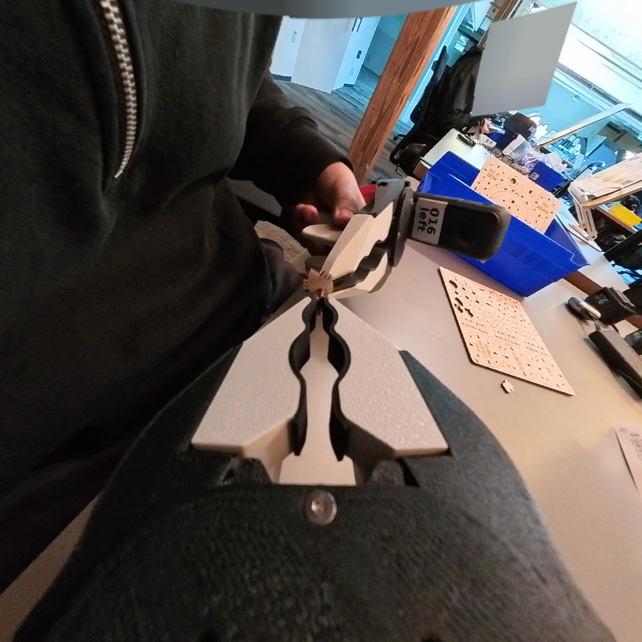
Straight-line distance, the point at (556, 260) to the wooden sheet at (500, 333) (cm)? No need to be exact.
about 18 cm
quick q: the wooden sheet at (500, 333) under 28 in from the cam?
yes
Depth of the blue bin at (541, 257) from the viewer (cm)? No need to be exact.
about 46 cm
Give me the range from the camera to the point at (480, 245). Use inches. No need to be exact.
about 9 in
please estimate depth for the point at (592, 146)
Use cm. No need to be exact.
about 451 cm
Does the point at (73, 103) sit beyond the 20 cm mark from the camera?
no
